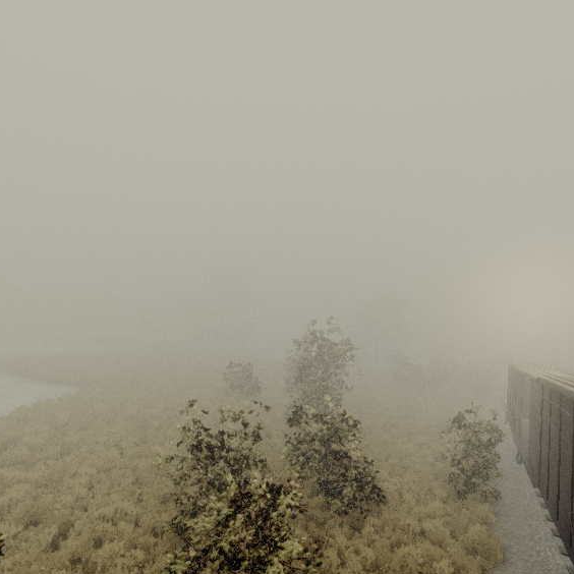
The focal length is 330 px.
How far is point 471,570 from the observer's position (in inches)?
312

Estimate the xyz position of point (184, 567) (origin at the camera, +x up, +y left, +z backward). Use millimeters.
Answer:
(-4991, 1801, -5641)

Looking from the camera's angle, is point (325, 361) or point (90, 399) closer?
point (325, 361)

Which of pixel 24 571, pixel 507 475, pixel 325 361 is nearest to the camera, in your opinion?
pixel 24 571

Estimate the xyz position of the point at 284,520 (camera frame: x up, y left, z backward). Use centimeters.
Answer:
(-447, 4, -602)

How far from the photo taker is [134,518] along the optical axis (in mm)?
9885

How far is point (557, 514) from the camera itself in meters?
7.85

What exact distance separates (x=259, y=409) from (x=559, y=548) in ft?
57.0

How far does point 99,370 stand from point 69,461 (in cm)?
2142

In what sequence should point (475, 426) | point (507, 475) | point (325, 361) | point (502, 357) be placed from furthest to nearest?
point (502, 357) → point (325, 361) → point (507, 475) → point (475, 426)

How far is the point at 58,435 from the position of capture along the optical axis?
14758 mm

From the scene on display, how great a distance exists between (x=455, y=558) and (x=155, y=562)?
7.89 m

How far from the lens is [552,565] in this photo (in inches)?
324

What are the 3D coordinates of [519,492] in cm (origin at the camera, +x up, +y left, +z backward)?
(-854, -965, -1276)

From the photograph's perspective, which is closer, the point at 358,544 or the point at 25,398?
the point at 358,544

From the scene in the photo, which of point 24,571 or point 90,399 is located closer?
point 24,571

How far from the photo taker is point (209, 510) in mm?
7162

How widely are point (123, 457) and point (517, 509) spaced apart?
15.7 m

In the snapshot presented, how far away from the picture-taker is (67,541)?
324 inches

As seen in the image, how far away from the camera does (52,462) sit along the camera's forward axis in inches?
479

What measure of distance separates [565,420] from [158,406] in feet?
66.4
